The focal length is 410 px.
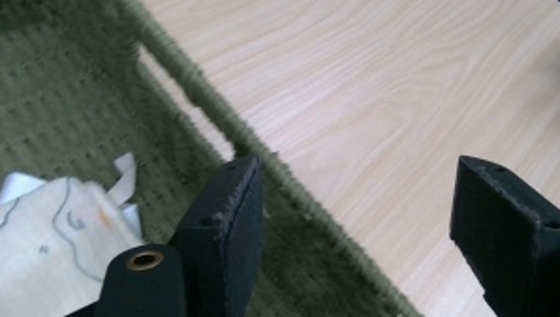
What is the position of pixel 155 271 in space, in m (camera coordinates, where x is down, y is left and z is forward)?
(0.018, 0.020, 0.067)

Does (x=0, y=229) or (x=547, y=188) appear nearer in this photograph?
(x=0, y=229)

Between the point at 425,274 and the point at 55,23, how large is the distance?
321 millimetres

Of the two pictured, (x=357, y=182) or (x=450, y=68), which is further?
(x=450, y=68)

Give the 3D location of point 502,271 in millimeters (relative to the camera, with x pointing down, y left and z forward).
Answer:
(22, -44, 76)

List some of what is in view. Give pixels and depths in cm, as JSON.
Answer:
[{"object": "faint printed drawing", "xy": [29, 246], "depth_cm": 22.0}]

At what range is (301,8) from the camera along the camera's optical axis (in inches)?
14.92

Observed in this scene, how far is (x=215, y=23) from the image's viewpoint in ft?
1.143

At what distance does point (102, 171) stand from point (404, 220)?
207 mm

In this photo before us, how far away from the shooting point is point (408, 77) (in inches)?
14.35

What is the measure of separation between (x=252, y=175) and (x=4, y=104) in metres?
0.249

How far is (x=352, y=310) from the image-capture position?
0.176 m

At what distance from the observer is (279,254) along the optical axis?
216 millimetres

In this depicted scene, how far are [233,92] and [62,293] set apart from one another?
6.80 inches

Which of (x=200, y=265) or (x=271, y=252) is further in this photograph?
(x=271, y=252)

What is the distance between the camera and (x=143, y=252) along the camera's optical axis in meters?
0.072

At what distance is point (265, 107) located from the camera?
0.316m

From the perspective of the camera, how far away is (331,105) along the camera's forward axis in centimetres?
33.1
